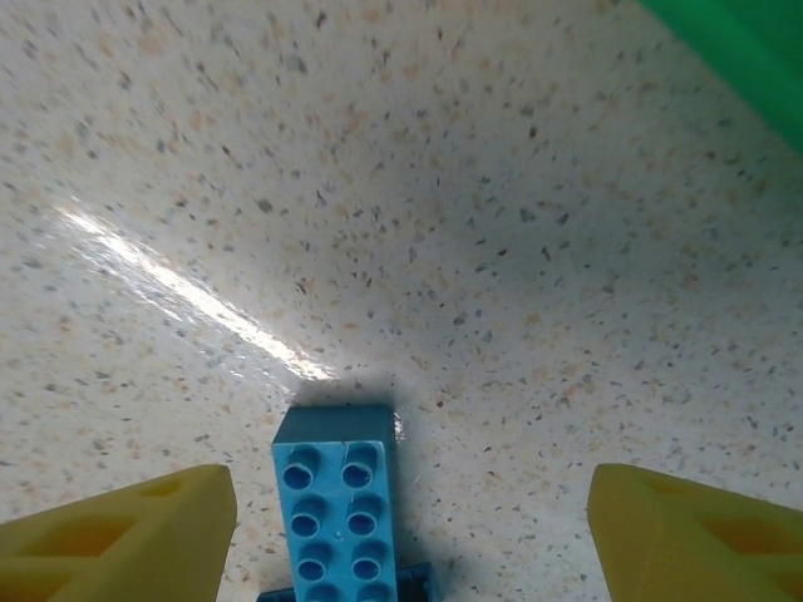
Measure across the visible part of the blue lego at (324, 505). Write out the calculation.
Physical size ≈ 3.2 cm
Opposite edges: (281, 507), (392, 502)
Size in pixels = √((392 - 281)² + (507 - 502)²) = 111 px
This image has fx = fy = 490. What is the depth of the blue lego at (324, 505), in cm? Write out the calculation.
Depth = focal length · physical size / size in pixels = 490 · 3.2 / 111 = 14.1 cm
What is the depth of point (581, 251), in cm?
13.6
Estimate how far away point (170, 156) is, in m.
0.13
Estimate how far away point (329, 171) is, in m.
0.13
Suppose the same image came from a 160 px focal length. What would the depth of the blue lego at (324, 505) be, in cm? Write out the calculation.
Depth = focal length · physical size / size in pixels = 160 · 3.2 / 111 = 4.6 cm
